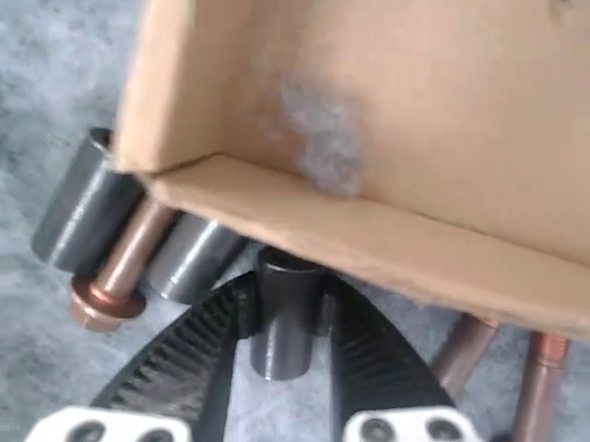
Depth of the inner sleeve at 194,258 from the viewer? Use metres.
0.116 metres
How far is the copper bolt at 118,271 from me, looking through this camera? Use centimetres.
12.1 centimetres
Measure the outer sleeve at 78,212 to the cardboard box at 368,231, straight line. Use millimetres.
78 millimetres
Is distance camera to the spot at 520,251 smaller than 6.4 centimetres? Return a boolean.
false
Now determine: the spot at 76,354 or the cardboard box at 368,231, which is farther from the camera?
the spot at 76,354
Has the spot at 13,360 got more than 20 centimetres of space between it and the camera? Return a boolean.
false
